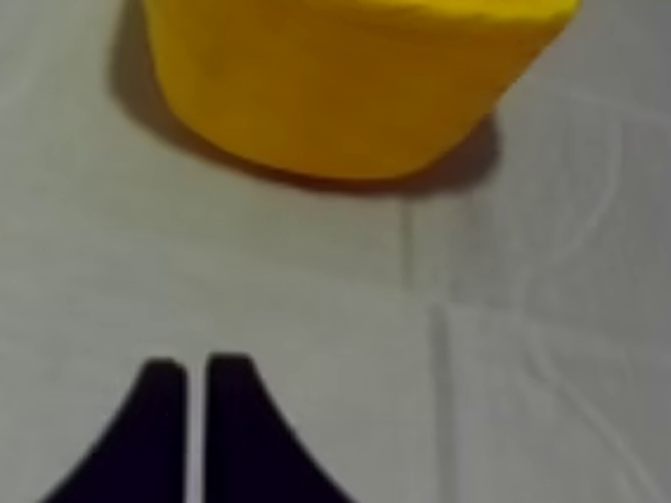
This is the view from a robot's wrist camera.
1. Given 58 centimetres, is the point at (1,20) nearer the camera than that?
yes
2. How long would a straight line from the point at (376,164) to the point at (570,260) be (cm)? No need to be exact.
10
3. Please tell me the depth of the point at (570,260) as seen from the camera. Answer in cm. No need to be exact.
40
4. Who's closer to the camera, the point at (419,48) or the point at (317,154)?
point at (419,48)
